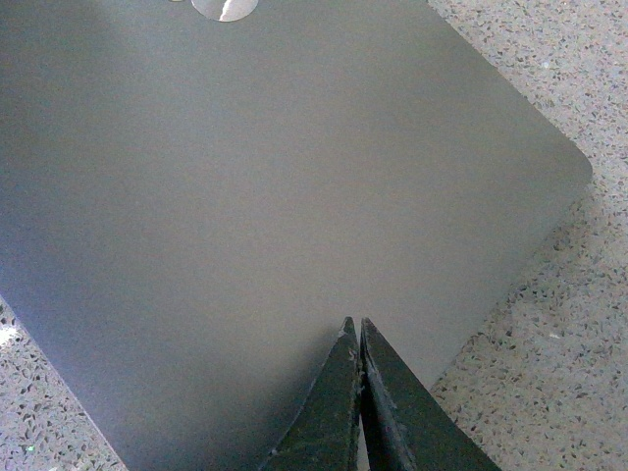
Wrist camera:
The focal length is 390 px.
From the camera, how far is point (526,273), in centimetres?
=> Estimated at 17.7 cm.
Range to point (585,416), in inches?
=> Around 6.5 in.
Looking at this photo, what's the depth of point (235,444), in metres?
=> About 0.096 m.
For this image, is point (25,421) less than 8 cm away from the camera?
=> No
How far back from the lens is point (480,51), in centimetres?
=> About 20.6 cm from the camera.
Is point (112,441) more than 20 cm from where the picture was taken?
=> No
